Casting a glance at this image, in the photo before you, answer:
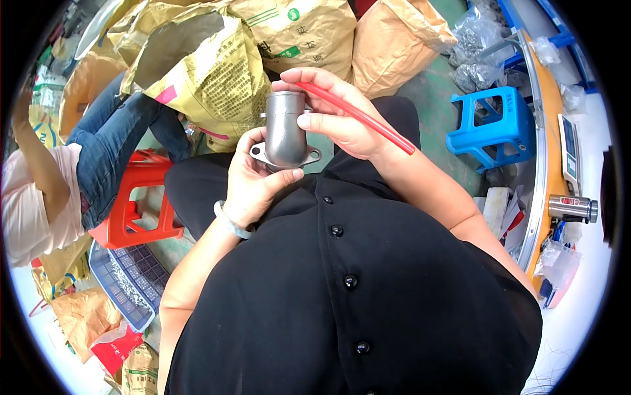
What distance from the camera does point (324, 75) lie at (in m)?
0.17

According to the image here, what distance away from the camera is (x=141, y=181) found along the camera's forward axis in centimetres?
52.4

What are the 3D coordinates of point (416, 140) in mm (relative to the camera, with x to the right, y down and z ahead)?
(256, -134, 417)

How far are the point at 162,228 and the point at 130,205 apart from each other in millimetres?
371

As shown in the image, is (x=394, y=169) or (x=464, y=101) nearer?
(x=394, y=169)

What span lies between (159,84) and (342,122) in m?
0.45

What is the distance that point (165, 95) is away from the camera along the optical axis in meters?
0.34

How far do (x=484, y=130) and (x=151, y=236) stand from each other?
1611 mm

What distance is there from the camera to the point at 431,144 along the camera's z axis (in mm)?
907

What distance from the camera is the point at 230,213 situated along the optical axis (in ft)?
0.76

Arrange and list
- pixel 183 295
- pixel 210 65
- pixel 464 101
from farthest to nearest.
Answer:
pixel 464 101 → pixel 210 65 → pixel 183 295

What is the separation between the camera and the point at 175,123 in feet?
1.77

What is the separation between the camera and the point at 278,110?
201mm

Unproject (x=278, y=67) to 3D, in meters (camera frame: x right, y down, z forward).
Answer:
(-0.113, -0.479, 0.629)

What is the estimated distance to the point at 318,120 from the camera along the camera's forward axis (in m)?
0.19

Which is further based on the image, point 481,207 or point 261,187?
point 481,207

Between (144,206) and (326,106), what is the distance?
1123 mm

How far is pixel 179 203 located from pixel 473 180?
1417 millimetres

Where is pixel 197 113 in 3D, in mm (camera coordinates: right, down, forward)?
(-284, -215, 428)

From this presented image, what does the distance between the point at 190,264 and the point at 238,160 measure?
0.509ft

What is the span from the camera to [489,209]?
683mm

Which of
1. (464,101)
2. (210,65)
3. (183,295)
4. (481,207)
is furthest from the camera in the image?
(481,207)

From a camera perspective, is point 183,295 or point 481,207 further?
point 481,207
